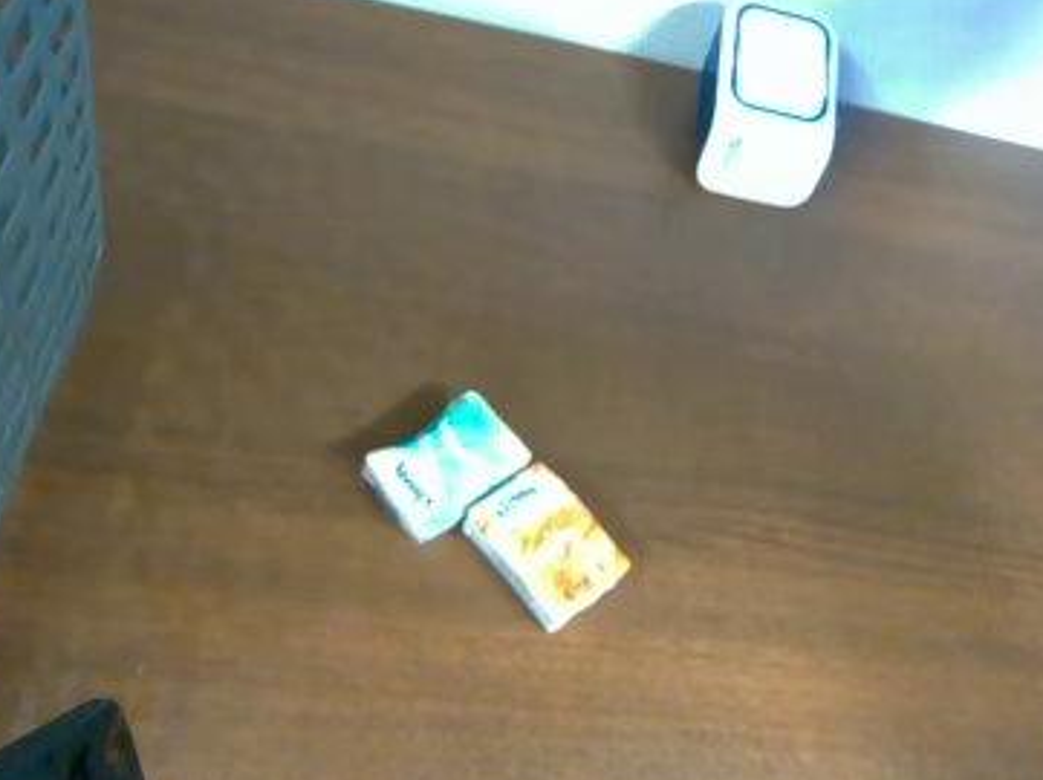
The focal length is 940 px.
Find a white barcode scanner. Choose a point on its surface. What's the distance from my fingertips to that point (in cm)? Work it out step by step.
Where the fingertips would meet: pixel (598, 746), depth ≈ 9.5 cm
White barcode scanner: pixel (772, 56), depth ≈ 66.3 cm
Ahead = object depth - fingertip depth = 66.3 - 9.5 = 56.8 cm
Right of the fingertips ≈ 11.8 cm
Down from the fingertips ≈ -28.8 cm
Total distance = √(ahead² + right² + down²) = √(56.8² + 11.8² + (-28.8)²) = 64.8 cm
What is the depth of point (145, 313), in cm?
52.2
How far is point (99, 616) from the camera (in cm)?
43.7
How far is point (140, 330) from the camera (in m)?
0.516
